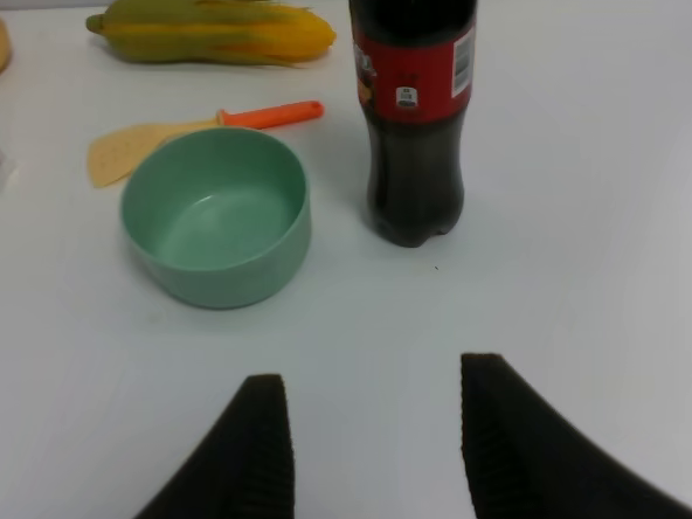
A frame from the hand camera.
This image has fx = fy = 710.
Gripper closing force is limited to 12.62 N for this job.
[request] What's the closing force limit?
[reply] 12.62 N
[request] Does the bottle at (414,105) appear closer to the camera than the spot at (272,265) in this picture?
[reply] yes
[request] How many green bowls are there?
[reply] There is one green bowl.
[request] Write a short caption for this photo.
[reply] A gripper reaches over a white table holding a green bowl, a dark bottle, a spatula and a yellow-green corn-like item.
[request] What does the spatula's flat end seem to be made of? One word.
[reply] Wood
